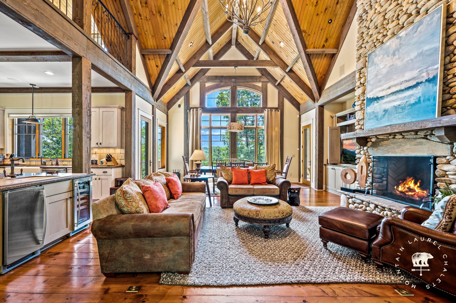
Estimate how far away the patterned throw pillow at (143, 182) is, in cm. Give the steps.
Edges: (136, 183), (152, 177)
True size: about 22.9 cm
Size in pixels = sqrt((152 - 136)^2 + (183 - 177)^2) = 17 px
Focal length: about 210 px
Depth = focal length * true size / size in pixels = 210 * 22.9 / 17 = 282.9 cm
